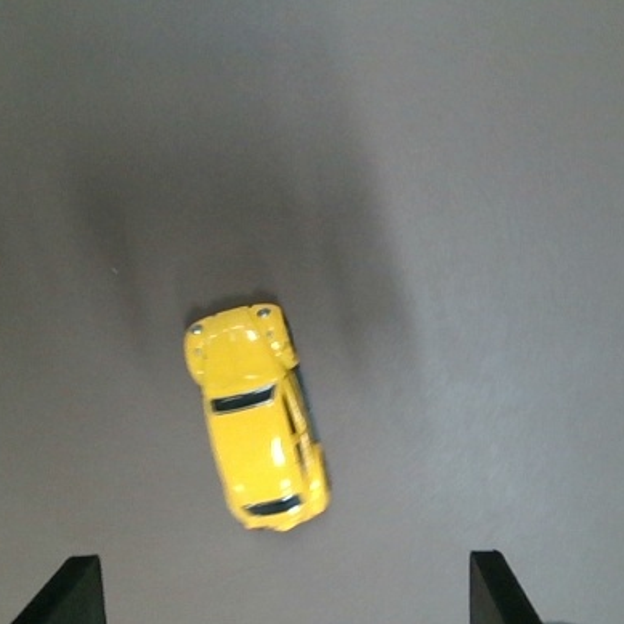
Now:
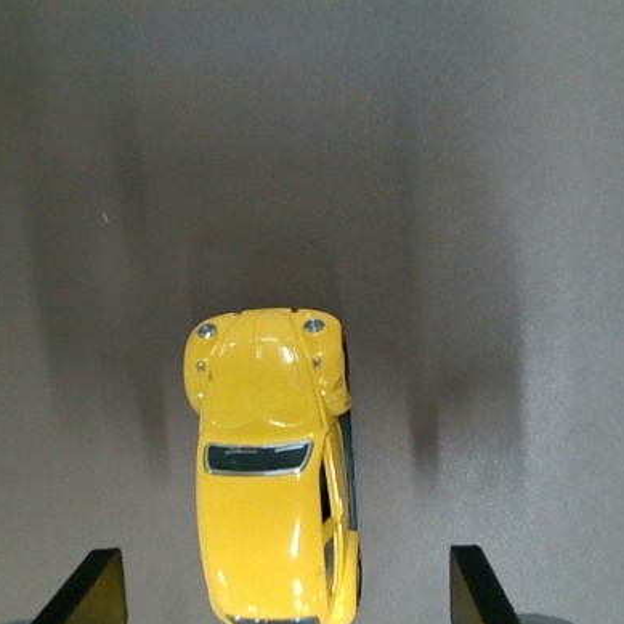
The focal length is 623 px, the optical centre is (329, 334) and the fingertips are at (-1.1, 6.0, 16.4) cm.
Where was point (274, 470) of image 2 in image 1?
[254, 404]
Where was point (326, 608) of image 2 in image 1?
[306, 489]
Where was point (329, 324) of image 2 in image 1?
[273, 310]
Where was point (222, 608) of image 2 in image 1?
[234, 501]
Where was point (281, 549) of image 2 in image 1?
[269, 454]
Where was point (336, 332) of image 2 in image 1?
[278, 314]
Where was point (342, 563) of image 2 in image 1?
[311, 460]
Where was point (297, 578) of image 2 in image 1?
[283, 477]
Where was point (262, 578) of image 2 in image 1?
[260, 476]
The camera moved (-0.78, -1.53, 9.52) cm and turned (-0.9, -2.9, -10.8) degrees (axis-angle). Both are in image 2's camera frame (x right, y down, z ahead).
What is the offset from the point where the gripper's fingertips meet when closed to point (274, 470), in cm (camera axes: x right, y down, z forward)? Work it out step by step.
Same point in image 1: (254, 404)
Lens distortion: small
Corrected for the turn = (254, 404) rotated by (0.9, 2.9, 10.8) degrees = (275, 382)
Parallax in y = 382 − 470 = -88 px
Pixels from centre = 382 − 334 = 48 px
Depth = (focal length × move down − pixels from centre × move ahead) / parallax = (623 × (-1.53) − 48 × 9.52) / (-88) = (-953.19 − 456.96) / (-88) = -1410.15 / (-88) = 16.0 cm
Right of the camera = (x − centre x) × depth / focal length = (274 − 329) × 16.0 / 623 = -1.4 cm
Down from the camera = (y − centre y) × depth / focal length = (470 − 334) × 16.0 / 623 = 3.5 cm
Offset = (right, down, depth) − fingertips = (-1.4, 3.5, 16.0) − (-1.1, 6.0, 16.4) = (-0.3, -2.5, -0.4) cm
If I closed now, would that point be between the fingertips? no
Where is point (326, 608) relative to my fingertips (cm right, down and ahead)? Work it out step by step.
Same point in image 1: (306, 489)
Lens distortion: small
Corrected for the turn = (306, 489) rotated by (0.9, 2.9, 10.8) degrees = (310, 474)
Parallax in y = 474 − 608 = -134 px
Pixels from centre = 474 − 334 = 140 px
Depth = (focal length × move down − pixels from centre × move ahead) / parallax = (623 × (-1.53) − 140 × 9.52) / (-134) = (-953.19 − 1332.8) / (-134) = -2285.99 / (-134) = 17.1 cm
Right of the camera = (x − centre x) × depth / focal length = (326 − 329) × 17.1 / 623 = -0.1 cm
Down from the camera = (y − centre y) × depth / focal length = (608 − 334) × 17.1 / 623 = 7.5 cm
Offset = (right, down, depth) − fingertips = (-0.1, 7.5, 17.1) − (-1.1, 6.0, 16.4) = (1.0, 1.5, 0.7) cm
If I closed now, would that point be between the fingertips? maybe
